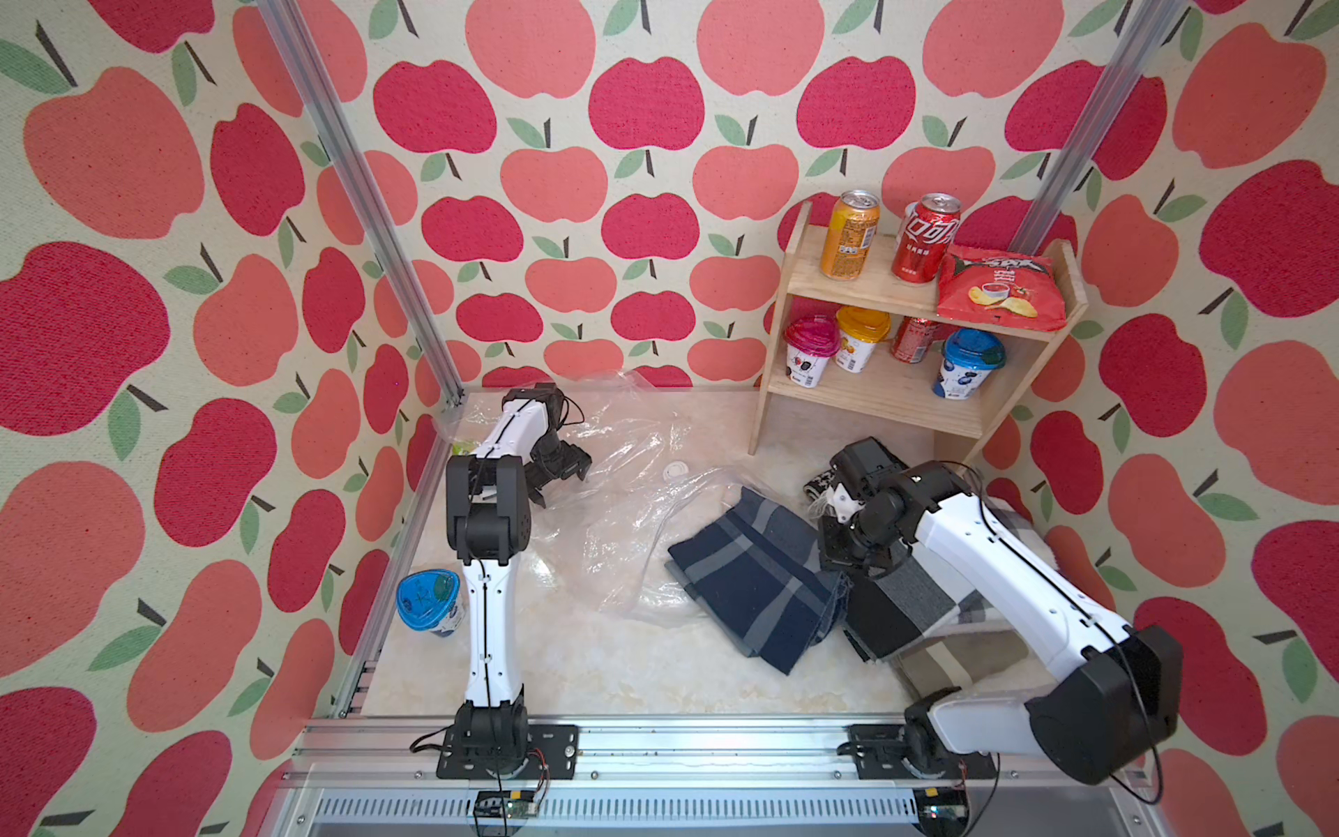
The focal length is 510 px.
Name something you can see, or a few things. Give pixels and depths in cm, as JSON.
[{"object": "black white check scarf", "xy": [890, 612], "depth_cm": 81.0}, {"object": "black white houndstooth scarf", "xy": [895, 461], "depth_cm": 105.0}, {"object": "orange drink can", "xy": [848, 240], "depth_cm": 73.1}, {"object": "wooden two-tier shelf", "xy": [899, 395], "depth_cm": 93.8}, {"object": "yellow lid cup", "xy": [859, 329], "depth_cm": 89.1}, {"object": "pink lid cup", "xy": [810, 340], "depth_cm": 87.1}]
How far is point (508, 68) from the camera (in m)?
0.78
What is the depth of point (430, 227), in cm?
96.4
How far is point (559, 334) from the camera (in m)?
1.16
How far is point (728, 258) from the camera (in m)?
1.02
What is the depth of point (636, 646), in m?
0.86
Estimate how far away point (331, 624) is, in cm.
83.7
